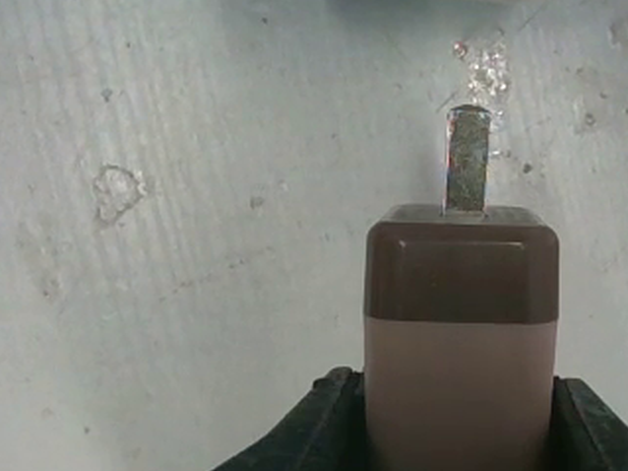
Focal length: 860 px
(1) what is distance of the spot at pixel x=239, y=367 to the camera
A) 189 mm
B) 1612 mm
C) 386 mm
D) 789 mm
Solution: A) 189 mm
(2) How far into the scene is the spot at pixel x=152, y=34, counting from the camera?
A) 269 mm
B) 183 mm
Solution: B) 183 mm
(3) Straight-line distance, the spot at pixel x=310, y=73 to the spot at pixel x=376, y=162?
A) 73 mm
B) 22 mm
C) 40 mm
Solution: B) 22 mm
